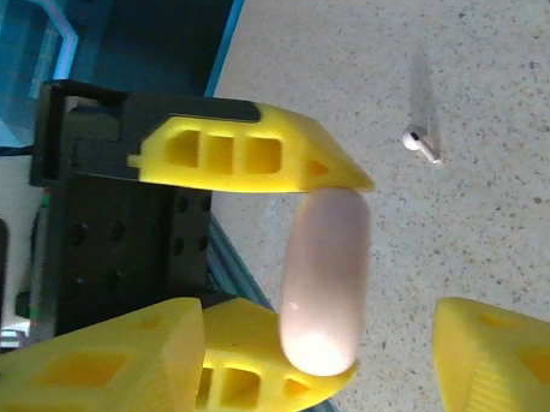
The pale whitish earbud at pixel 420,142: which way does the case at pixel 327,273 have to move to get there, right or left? right
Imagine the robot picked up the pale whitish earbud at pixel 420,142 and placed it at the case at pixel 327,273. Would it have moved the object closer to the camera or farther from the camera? closer
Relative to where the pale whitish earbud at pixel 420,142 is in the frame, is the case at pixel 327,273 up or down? down
